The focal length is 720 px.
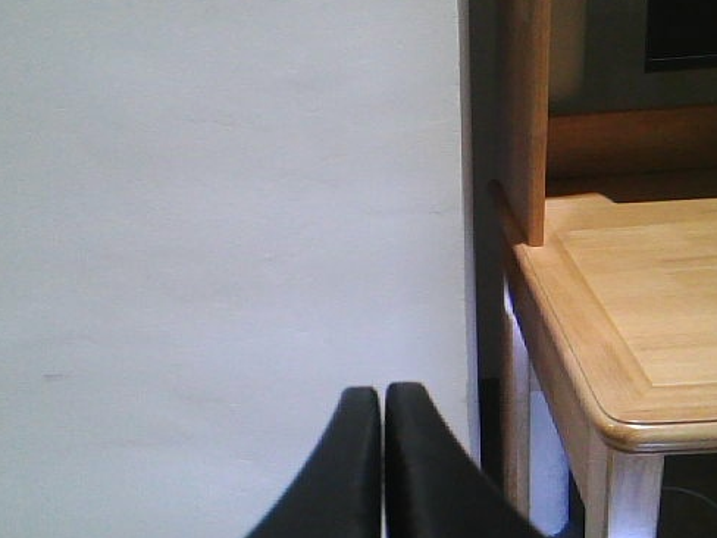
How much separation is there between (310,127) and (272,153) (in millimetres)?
47

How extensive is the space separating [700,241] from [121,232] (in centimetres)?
57.7

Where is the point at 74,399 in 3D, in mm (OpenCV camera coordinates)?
(-320, 147, 841)

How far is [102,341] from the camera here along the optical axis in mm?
811

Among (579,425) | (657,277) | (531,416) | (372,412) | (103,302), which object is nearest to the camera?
(372,412)

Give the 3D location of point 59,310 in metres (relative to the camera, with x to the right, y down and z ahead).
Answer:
(-0.320, 0.045, 0.797)

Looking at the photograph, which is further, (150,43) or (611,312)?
(150,43)

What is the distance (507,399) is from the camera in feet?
2.955

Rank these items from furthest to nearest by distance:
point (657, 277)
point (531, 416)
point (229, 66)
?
point (531, 416), point (229, 66), point (657, 277)

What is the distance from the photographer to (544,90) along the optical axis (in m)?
0.661

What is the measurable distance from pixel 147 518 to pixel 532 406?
0.484m

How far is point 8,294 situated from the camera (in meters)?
0.791

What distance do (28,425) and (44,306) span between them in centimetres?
15.8

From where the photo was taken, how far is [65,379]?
2.729 feet

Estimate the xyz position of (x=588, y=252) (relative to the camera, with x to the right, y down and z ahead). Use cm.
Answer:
(22.4, -1.7, 70.6)

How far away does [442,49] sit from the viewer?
0.667 m

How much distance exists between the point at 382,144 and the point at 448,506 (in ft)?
2.118

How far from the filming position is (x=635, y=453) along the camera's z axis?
461 mm

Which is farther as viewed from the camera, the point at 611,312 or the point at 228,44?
the point at 228,44

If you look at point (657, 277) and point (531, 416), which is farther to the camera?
point (531, 416)

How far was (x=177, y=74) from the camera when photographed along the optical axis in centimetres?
69.0

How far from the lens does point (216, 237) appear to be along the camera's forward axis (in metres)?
0.757

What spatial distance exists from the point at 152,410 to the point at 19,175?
29.4 cm
